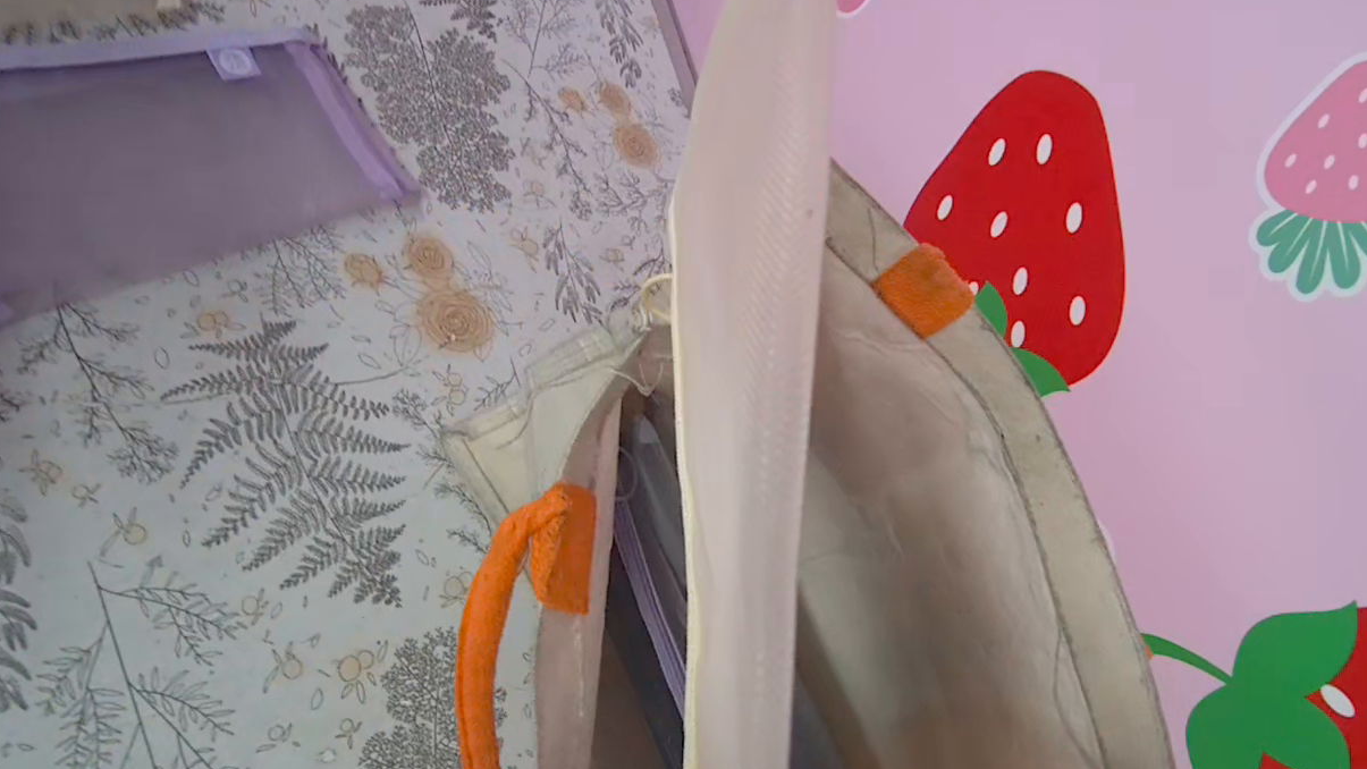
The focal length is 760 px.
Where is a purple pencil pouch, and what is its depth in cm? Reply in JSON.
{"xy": [19, 178], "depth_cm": 36.1}
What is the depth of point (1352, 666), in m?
0.364
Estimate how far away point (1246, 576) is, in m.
0.396
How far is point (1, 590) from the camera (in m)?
0.316
